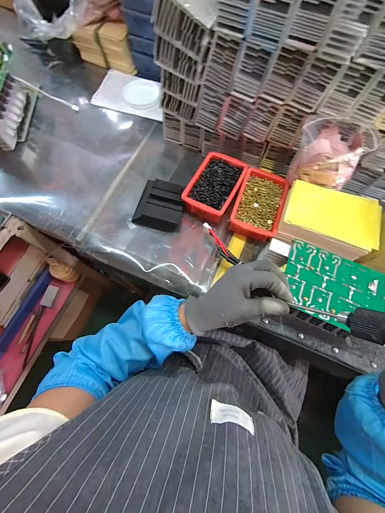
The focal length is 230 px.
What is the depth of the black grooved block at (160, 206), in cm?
51.8
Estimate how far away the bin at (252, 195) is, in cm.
51.0
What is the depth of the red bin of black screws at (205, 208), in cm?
52.5
